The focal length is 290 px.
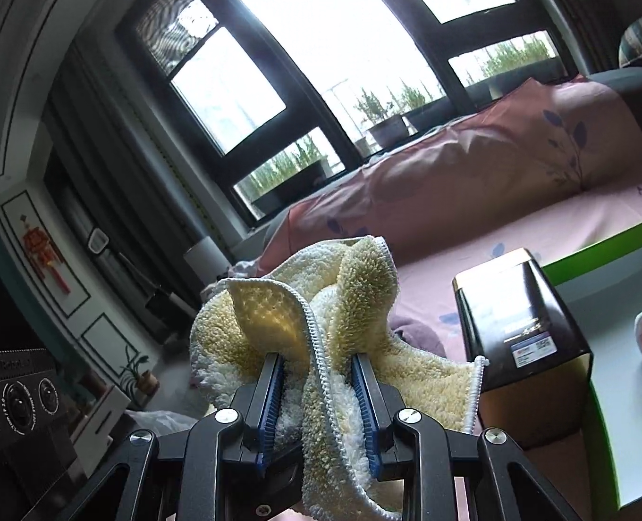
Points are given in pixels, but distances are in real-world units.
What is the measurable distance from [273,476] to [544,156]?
66.8 cm

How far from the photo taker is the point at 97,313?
187.4cm

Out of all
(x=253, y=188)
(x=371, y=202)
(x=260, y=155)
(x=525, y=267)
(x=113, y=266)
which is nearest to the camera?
(x=525, y=267)

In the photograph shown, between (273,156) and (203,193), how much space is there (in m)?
0.411

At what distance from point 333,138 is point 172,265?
110.9 cm

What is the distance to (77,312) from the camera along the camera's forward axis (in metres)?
1.716

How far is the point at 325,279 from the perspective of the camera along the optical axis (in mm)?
160

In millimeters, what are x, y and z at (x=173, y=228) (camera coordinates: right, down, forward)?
(-762, -180, 1378)

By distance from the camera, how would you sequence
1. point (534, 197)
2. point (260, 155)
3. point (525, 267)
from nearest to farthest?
point (525, 267), point (534, 197), point (260, 155)

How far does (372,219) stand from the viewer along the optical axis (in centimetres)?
65.7

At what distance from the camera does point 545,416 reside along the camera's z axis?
0.147 m

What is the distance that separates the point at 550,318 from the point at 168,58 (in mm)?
1808

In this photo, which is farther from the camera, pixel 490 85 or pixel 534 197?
pixel 490 85

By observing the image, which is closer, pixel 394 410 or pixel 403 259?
pixel 394 410

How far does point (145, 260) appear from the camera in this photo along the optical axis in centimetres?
156.3

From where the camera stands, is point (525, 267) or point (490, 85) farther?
point (490, 85)

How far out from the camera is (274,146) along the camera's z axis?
52.62 inches

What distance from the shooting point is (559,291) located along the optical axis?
0.261m

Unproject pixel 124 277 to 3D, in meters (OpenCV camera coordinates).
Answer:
(-1.720, 0.116, 2.141)

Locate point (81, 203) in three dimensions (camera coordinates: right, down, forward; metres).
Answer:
(-2.157, -0.581, 1.948)

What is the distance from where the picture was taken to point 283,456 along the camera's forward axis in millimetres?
78

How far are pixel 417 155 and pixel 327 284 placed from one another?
570 millimetres

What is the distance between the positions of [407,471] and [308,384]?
4.8 cm
